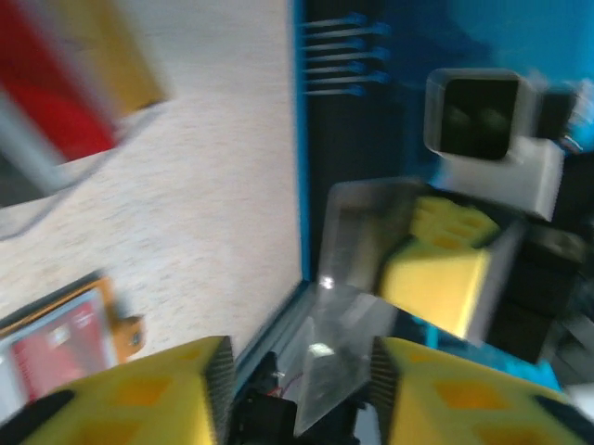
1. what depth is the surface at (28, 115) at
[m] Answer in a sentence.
From the viewpoint of this photo, the surface at (28, 115) is 0.152 m away.
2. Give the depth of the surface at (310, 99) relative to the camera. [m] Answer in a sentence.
Relative to the camera, the surface at (310, 99) sits at a depth of 0.653 m.
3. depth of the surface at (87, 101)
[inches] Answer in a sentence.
In this image, the depth of the surface at (87, 101) is roughly 6.4 in.
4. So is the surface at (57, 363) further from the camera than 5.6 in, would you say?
Yes
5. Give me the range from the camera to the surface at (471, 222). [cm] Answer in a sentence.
The distance from the camera to the surface at (471, 222) is 15.1 cm.
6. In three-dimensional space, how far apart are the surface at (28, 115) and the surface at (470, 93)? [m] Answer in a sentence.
The actual distance between the surface at (28, 115) and the surface at (470, 93) is close to 0.197 m.
